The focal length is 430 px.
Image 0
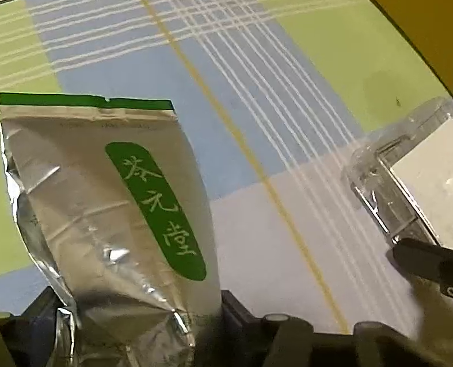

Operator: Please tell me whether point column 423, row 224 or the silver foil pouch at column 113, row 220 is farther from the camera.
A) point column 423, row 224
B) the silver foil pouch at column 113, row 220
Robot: A
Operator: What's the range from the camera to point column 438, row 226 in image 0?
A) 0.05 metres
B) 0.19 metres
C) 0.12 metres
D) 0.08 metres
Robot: B
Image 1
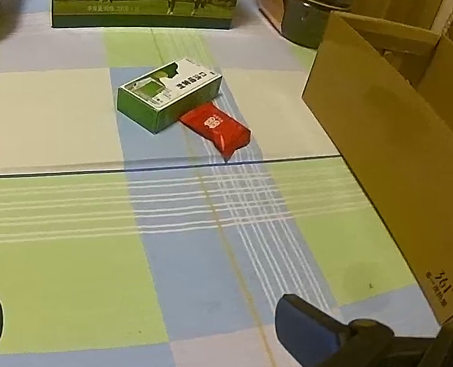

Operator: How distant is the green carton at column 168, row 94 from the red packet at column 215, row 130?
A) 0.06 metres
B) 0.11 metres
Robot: A
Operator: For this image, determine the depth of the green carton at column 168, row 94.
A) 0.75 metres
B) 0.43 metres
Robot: B
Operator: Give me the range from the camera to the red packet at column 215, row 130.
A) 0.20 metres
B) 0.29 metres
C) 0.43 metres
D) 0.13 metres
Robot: C
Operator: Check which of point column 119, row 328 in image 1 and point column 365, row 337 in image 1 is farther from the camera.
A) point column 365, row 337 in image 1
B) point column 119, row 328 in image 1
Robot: B
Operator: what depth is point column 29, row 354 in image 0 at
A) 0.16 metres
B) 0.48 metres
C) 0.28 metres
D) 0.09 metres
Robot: D
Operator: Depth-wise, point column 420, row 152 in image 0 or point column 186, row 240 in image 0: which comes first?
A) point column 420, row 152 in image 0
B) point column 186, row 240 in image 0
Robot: B
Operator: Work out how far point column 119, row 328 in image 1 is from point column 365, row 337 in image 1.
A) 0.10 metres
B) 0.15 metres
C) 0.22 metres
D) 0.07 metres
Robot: C
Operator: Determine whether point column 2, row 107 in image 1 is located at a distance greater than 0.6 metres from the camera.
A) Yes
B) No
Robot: B
